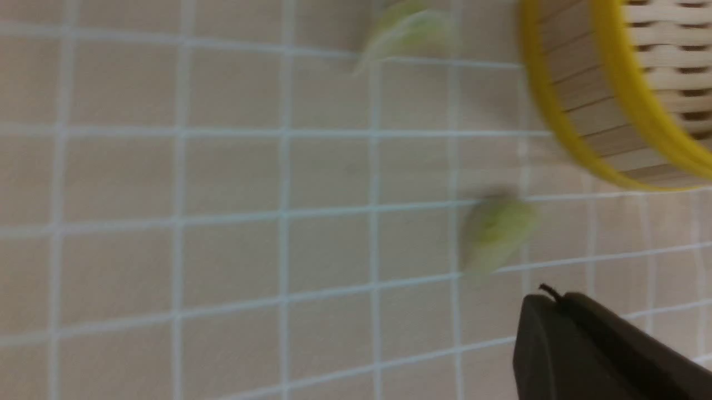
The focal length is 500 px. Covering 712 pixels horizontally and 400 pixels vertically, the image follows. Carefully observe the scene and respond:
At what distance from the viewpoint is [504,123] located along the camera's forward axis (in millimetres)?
292

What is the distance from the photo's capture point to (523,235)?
0.960ft

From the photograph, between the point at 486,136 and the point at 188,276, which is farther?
the point at 486,136

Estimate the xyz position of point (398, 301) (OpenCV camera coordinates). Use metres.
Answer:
(0.021, 0.050, 0.264)

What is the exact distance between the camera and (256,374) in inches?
9.37

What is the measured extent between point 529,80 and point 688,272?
0.173m

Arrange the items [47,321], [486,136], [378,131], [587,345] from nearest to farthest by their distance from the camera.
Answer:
[587,345]
[47,321]
[378,131]
[486,136]

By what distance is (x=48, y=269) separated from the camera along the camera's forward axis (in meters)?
0.211

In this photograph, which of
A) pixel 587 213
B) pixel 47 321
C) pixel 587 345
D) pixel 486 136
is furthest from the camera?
pixel 587 213

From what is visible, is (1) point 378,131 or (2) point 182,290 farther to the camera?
(1) point 378,131

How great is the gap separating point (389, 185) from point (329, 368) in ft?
0.321

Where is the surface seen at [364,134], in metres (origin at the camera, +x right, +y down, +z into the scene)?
(0.003, -0.038, 0.263)

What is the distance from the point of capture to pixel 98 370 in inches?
8.49

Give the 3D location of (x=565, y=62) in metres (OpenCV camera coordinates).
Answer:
(0.116, -0.080, 0.282)

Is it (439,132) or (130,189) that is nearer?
(130,189)

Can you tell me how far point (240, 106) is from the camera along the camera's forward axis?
242 mm

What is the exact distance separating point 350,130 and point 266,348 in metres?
0.116

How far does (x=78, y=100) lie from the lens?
0.718 ft

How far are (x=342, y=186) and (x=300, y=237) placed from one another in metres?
0.034

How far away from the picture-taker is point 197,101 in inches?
9.27

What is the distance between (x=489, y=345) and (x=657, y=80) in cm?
18.2

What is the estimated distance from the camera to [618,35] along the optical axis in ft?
0.817

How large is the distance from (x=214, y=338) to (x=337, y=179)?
96 millimetres
